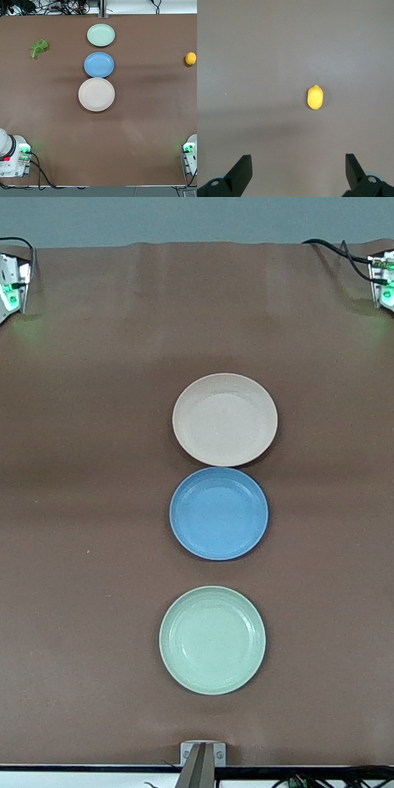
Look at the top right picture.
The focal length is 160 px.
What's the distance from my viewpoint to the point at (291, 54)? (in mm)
Depth: 613 millimeters.

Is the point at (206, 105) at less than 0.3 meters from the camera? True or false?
False

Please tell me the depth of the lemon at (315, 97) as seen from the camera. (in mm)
Estimated at 565 millimeters.

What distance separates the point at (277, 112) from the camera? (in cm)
It's 64.3 centimeters away.

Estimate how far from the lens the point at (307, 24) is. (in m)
Estimated at 0.595 meters.

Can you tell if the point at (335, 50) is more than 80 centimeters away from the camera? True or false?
False

